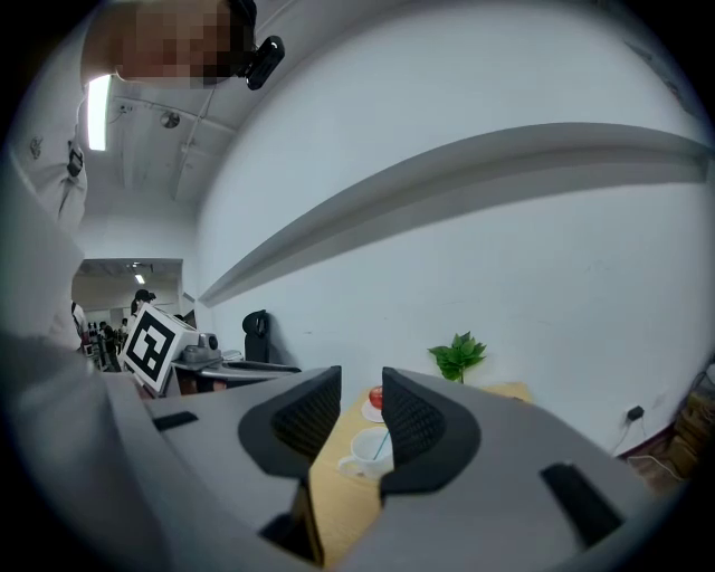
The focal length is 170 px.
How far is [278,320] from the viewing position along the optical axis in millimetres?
1030

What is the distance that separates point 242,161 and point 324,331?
4.914 ft

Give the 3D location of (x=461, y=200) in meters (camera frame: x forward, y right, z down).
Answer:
(0.488, 0.347, -0.286)

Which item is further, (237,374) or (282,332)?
(282,332)

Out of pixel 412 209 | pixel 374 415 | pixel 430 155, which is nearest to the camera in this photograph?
pixel 430 155

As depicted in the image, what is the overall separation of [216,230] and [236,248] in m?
0.72

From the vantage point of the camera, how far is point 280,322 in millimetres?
1015

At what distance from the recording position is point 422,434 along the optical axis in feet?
0.20

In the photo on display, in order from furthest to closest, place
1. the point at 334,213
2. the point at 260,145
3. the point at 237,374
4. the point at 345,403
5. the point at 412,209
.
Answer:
the point at 260,145 → the point at 345,403 → the point at 334,213 → the point at 412,209 → the point at 237,374

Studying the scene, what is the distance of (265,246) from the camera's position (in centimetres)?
85.2

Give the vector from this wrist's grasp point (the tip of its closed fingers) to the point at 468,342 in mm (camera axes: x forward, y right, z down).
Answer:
(371, 360, 136)

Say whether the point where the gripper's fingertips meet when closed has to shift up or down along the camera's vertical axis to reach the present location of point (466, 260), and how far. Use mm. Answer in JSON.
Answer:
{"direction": "up", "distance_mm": 130}

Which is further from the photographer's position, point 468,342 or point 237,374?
point 468,342

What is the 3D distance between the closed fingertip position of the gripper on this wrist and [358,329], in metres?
0.62

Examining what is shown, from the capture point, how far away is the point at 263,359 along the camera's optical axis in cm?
84.3

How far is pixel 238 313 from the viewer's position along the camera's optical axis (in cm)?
140.4

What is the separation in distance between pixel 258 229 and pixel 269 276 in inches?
13.65

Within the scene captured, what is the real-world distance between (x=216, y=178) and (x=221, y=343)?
85.48 inches

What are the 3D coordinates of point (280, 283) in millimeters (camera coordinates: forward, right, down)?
(994, -492, -8)

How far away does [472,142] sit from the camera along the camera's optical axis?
33.5cm

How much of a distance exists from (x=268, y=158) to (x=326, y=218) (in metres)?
0.63

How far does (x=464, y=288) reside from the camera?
0.50 metres

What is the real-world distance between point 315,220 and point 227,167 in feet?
5.48

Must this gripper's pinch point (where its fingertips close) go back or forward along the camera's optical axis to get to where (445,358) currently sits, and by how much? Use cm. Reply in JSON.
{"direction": "forward", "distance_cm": 38.0}

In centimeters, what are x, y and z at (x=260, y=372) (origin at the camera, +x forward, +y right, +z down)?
(15.0, -10.4, 9.2)

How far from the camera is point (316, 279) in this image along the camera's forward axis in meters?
0.83

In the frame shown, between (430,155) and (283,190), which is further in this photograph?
(283,190)
